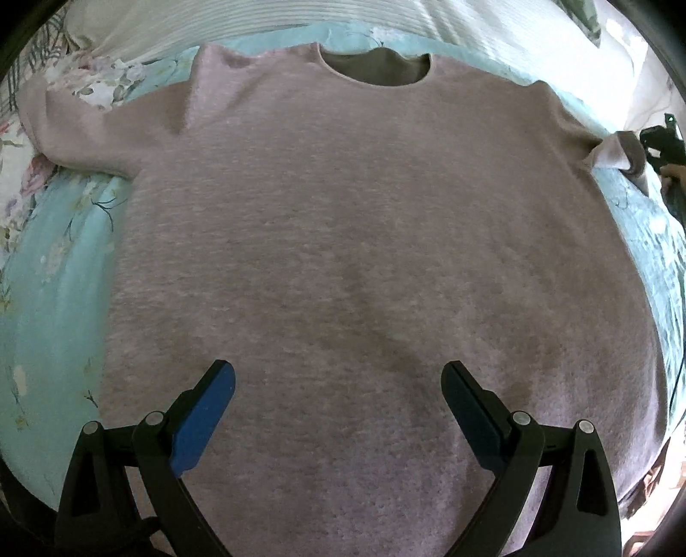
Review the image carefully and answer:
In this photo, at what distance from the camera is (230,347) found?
0.442 feet

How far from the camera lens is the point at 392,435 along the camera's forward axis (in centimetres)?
11.8

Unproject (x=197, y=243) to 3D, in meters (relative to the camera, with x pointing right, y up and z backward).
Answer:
(-0.098, 0.030, -0.163)

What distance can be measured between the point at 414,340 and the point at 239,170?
0.601 ft

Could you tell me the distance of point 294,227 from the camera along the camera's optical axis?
170mm

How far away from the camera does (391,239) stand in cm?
16.8

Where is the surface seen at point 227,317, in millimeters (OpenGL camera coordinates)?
(-64, -18, -142)

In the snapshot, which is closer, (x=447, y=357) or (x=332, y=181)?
(x=447, y=357)

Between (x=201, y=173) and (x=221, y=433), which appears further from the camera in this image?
(x=201, y=173)

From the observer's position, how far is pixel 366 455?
113 millimetres

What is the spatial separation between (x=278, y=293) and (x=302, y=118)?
185mm

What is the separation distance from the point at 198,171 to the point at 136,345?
152mm

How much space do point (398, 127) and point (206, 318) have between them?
0.24m

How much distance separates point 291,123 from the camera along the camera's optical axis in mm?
218

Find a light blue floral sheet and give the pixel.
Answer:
[56,266]

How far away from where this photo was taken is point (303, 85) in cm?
25.3

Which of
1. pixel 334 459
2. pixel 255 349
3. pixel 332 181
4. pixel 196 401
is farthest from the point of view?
pixel 332 181

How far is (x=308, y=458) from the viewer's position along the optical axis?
111 mm
